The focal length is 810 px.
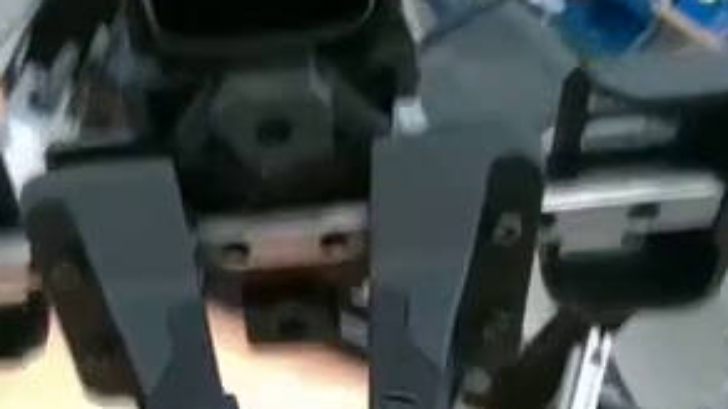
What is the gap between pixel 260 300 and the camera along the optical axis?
0.180m

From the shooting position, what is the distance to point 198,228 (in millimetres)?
163

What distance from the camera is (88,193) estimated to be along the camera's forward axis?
0.138 m

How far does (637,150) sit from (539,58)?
45.75 inches

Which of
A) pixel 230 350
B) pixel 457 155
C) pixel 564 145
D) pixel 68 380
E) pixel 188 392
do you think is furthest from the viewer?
pixel 230 350

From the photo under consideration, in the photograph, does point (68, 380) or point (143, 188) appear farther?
point (68, 380)

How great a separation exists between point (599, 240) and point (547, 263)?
0.040ft

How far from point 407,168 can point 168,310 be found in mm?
48

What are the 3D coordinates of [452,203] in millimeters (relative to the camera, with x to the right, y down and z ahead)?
(14, 0, 143)

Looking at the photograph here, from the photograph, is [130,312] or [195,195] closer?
[130,312]

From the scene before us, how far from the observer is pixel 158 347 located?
5.02 inches

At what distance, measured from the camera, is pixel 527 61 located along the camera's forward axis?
4.294 feet

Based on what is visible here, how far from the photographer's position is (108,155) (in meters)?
0.156

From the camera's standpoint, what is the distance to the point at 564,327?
622 millimetres

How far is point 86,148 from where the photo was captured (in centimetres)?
15.6

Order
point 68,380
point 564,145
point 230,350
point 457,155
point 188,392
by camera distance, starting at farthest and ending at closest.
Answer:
point 230,350, point 68,380, point 564,145, point 457,155, point 188,392

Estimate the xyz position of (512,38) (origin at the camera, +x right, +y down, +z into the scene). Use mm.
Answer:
(222, -255, 1350)

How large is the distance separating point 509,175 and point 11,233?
9.9 cm

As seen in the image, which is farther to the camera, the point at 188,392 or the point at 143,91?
the point at 143,91

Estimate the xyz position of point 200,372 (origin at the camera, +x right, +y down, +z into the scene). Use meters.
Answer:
(-0.026, 0.027, 0.124)

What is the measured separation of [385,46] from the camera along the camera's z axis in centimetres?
16.9

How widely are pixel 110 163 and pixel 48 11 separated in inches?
23.47

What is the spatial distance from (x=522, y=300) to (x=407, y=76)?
0.051 meters
